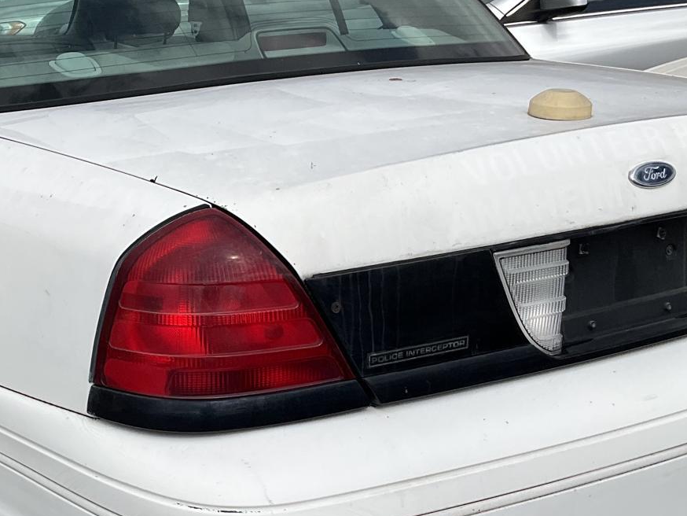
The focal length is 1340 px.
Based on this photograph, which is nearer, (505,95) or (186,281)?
(186,281)

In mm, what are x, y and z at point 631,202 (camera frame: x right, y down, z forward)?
(493, -93, 2393)

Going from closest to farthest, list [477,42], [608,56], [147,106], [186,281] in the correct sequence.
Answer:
[186,281]
[147,106]
[477,42]
[608,56]

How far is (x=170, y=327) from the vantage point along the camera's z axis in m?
2.07

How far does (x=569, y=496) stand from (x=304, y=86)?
3.61 feet

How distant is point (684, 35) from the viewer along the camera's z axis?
286 inches

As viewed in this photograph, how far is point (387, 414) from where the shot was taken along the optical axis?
2147mm

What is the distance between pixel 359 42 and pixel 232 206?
4.09 feet

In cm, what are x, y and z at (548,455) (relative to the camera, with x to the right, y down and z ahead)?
(33, 32, 219)

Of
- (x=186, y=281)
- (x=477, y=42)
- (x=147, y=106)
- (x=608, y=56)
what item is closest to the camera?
(x=186, y=281)

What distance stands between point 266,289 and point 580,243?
59 cm

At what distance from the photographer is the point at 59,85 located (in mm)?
2788

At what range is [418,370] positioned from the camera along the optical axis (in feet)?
7.18

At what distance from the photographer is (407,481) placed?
6.78ft

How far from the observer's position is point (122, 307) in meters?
2.09

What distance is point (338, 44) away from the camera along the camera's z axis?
319 centimetres

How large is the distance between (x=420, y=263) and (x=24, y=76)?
3.54 feet

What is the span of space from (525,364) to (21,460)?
88cm

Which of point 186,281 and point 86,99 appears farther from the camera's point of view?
point 86,99

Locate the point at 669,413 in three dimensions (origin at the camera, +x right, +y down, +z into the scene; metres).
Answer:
(0.56, 0.27, 2.35)

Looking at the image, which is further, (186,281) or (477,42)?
(477,42)

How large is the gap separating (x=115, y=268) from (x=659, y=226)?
3.26ft

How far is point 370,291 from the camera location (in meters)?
2.14
